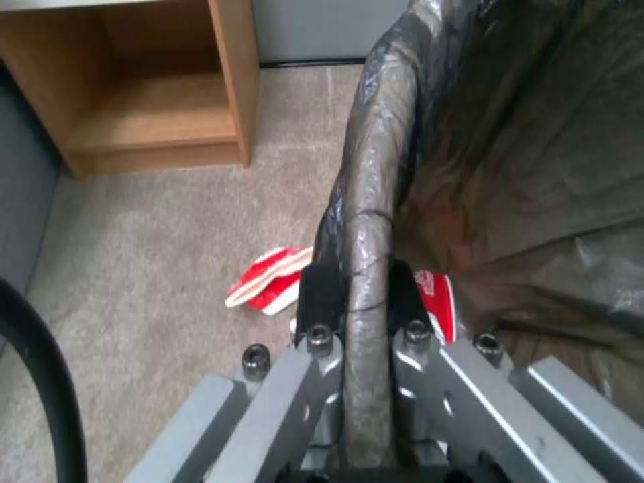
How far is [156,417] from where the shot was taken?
1.660 feet

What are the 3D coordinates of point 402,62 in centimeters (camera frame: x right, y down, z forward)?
(3.1, -5.3, 12.5)

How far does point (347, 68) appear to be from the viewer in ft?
3.061

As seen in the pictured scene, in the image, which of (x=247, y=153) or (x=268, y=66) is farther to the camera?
(x=268, y=66)

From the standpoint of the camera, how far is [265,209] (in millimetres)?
693

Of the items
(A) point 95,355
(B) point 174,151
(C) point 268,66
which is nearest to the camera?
(A) point 95,355

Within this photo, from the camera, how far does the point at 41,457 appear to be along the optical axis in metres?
0.449

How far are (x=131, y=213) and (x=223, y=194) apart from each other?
19.6 cm

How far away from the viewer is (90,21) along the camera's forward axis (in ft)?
2.606

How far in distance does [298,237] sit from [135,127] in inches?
16.52

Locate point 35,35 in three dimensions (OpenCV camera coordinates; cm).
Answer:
(-56.3, -31.2, 64.1)

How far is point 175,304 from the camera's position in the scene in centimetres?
59.8

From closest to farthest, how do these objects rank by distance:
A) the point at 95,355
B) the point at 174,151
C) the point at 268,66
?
the point at 95,355 < the point at 174,151 < the point at 268,66

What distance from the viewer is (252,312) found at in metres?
0.584

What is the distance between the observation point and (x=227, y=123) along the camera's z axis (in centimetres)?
72.9

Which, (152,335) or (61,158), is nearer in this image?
(152,335)

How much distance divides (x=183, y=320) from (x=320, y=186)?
0.341 metres

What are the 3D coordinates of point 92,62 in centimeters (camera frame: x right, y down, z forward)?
(-55.8, -33.8, 79.5)

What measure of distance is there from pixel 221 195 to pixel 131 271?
209mm

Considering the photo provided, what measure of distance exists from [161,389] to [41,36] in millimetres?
595

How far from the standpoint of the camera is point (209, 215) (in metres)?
0.689

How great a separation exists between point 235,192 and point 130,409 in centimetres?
36.4
